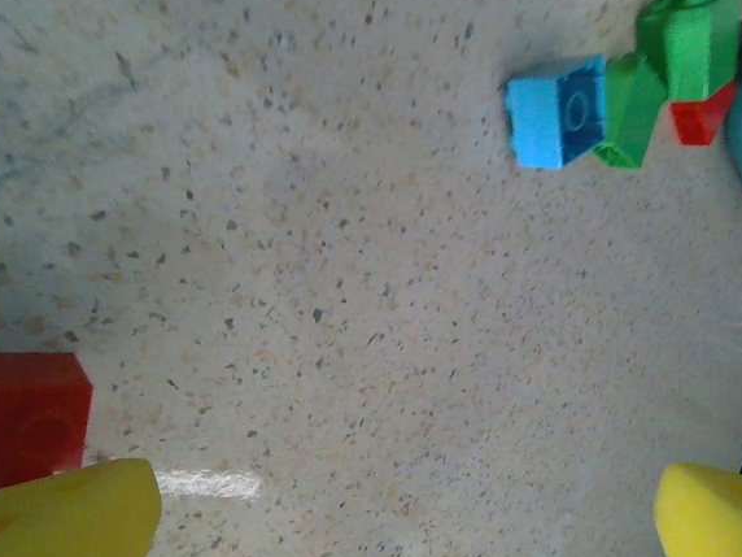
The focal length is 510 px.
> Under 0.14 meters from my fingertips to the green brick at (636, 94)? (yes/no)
No
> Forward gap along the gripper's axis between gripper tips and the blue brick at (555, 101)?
Around 11.3 centimeters
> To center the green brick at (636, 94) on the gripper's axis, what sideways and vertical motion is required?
Right by 9.8 centimeters, then up by 5.5 centimeters
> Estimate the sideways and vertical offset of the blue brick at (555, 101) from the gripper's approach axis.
Right by 4.9 centimeters, then up by 5.6 centimeters
